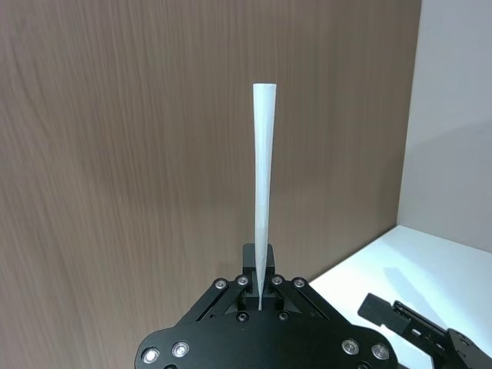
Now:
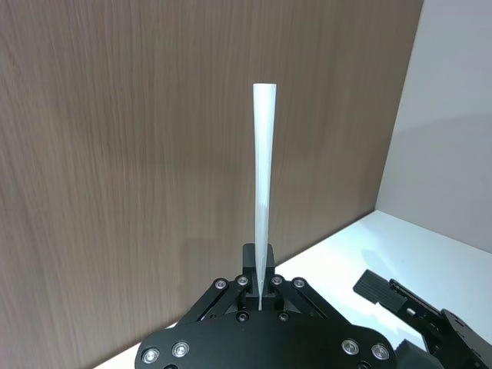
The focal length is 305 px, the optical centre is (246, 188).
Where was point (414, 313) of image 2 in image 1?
[420, 333]
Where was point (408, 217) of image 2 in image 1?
[431, 231]
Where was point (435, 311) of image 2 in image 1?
[440, 331]
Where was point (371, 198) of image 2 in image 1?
[391, 214]
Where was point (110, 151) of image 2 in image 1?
[130, 198]
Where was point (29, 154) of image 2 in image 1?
[62, 208]
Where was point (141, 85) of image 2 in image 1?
[153, 138]
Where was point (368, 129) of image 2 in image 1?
[378, 148]
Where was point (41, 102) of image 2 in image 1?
[70, 164]
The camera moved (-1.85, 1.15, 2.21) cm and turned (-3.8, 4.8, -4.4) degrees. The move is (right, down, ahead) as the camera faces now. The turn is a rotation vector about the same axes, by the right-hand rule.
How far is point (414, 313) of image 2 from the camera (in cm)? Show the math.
Match in image 1: (420, 333)
Lens distortion: small
Corrected for the turn = (420, 333) rotated by (3.8, -4.8, 4.4) degrees = (373, 315)
Parallax in x = 373 - 414 = -41 px
Pixels from centre = 373 - 246 = 127 px
Depth = (focal length * move right - pixels from centre * move ahead) / parallax = (305 * (-1.85) - 127 * 2.21) / (-41) = (-564.25 - 280.67) / (-41) = -844.92 / (-41) = 20.6 cm
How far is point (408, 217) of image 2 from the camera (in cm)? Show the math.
Match in image 1: (431, 231)
Lens distortion: small
Corrected for the turn = (431, 231) rotated by (3.8, -4.8, 4.4) degrees = (394, 221)
Parallax in x = 394 - 408 = -14 px
Pixels from centre = 394 - 246 = 148 px
Depth = (focal length * move right - pixels from centre * move ahead) / parallax = (305 * (-1.85) - 148 * 2.21) / (-14) = (-564.25 - 327.08) / (-14) = -891.33 / (-14) = 63.7 cm
